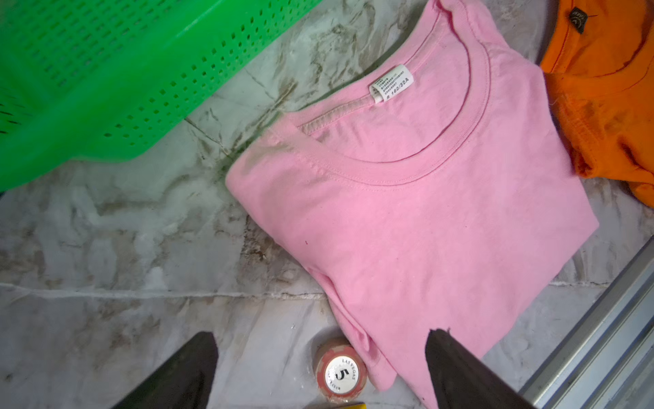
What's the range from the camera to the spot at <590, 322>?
0.220 metres
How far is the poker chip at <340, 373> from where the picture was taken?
0.172 metres
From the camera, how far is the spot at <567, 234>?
0.216 metres
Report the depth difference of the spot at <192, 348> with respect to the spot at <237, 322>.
-0.101 metres
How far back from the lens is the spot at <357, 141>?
0.189 metres
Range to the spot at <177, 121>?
0.162 metres
